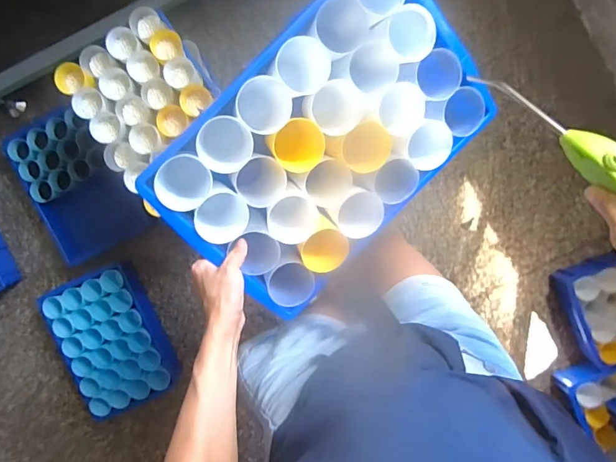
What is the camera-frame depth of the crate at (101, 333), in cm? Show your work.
Edge pixels: (80, 278), (141, 403)
Real span across the line of sight ≈ 41.0 cm
Span in the image = √((141 − 80)² + (403 − 278)²) = 139 px
Focal length ≈ 440 px
Depth = focal length × real span / span in the image = 440 × 41.0 / 139 = 129.8 cm
